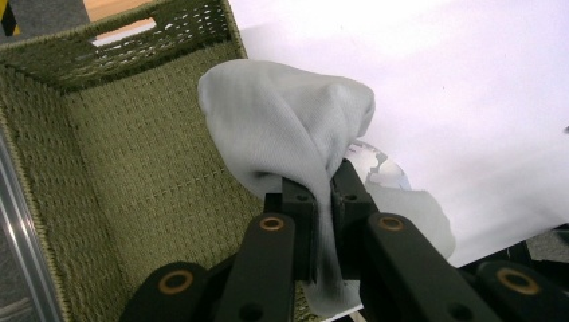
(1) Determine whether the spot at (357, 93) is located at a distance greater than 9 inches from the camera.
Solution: No.
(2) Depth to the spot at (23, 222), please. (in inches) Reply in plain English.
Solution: Looking through the camera, the spot at (23, 222) is about 39.5 inches away.
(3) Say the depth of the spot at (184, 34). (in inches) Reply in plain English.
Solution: Looking through the camera, the spot at (184, 34) is about 14.7 inches away.
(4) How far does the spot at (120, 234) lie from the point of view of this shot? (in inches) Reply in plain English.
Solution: From the lens, the spot at (120, 234) is about 15.5 inches away.
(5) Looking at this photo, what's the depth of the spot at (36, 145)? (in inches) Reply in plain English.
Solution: The z-distance from the camera to the spot at (36, 145) is 12.5 inches.
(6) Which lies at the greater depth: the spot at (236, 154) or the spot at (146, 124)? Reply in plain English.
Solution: Of the spot at (236, 154) and the spot at (146, 124), the more remote from the camera is the spot at (146, 124).
